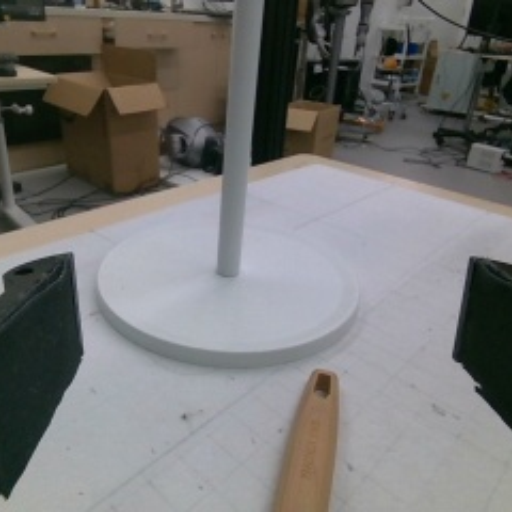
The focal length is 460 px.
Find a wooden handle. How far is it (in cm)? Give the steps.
Pixel: (310, 444)
Edge pixels: (288, 439), (336, 446)
Apparent size = √((336 - 288)² + (446 - 439)²) = 49 px
Actual size ≈ 2.4 cm
Distance = focal length · actual size / apparent size = 460 · 2.4 / 49 = 22.5 cm
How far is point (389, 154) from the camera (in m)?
3.256
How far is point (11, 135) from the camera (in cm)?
244.1
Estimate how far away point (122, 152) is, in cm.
223.2
